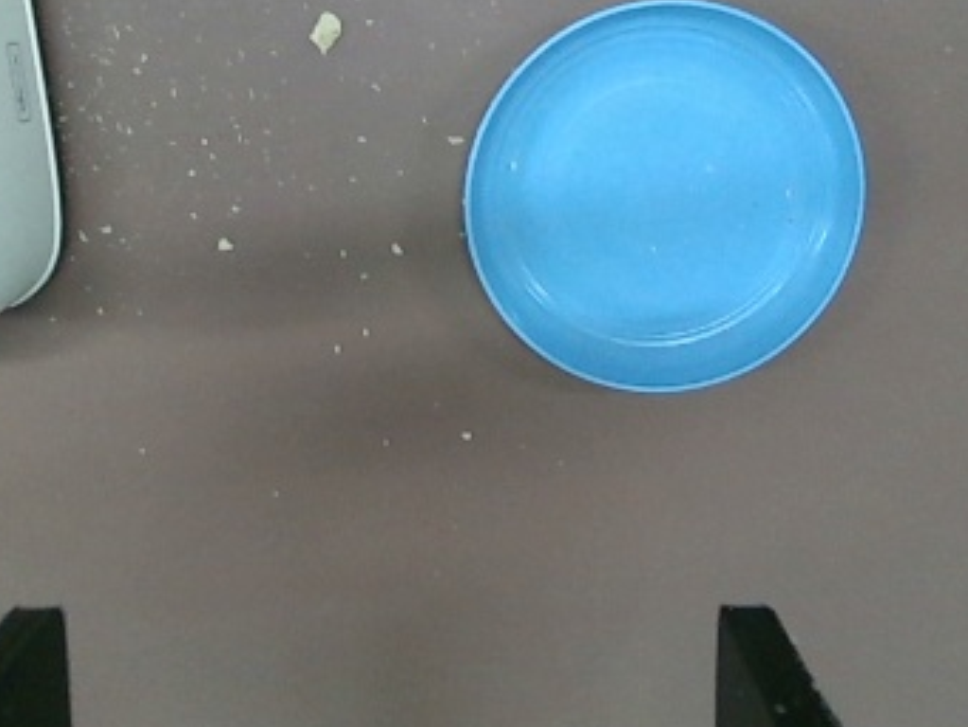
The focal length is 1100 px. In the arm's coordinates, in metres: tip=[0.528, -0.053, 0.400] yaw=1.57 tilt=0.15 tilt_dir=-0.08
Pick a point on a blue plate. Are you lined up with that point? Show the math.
Blue plate: at (668, 174)
Where the gripper would land: (454, 145)
Error right in the image ≈ 0.109 m
Error up in the image ≈ -0.017 m
Image right, in the arm's axes = (cos(yaw), sin(yaw)) = (cos(1.57), sin(1.57)) = (0.001, 1.000)
Image up, in the arm's axes = (-sin(yaw), cos(yaw)) = (-1.000, 0.001)
Move = error right · image right + error up · image up = 0.109 · (0.001, 1.000) + (-0.017) · (-1.000, 0.001) = (0.017, 0.109) m
Target = tip + move = (0.528, -0.053) + (0.017, 0.109) = (0.545, 0.056) m
Length of the move = √(0.017² + 0.109²) = 0.110 m
Lined up (within 0.02 m)? 0.110 ≥ 0.02, so no
